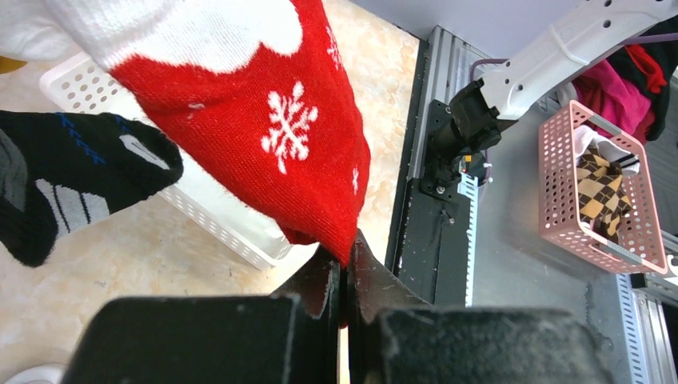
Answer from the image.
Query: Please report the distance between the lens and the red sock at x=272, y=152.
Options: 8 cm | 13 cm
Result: 8 cm
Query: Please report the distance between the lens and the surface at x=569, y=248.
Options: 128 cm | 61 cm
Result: 61 cm
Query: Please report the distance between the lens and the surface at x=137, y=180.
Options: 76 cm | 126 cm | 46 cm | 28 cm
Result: 28 cm
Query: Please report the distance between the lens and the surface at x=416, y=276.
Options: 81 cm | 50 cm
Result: 50 cm
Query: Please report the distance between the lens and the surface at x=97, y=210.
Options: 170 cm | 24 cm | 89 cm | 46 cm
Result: 24 cm
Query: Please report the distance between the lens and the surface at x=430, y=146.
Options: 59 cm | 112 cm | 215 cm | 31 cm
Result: 59 cm
